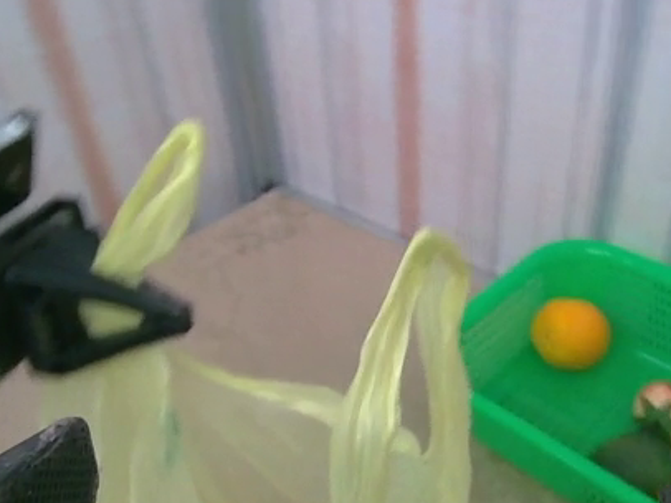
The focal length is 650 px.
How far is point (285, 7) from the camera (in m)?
0.877
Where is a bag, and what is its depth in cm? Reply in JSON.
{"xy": [225, 467], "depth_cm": 36.6}
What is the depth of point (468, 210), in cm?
82.1
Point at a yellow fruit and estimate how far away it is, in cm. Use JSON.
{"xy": [571, 326], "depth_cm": 62.5}
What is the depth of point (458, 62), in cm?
72.7
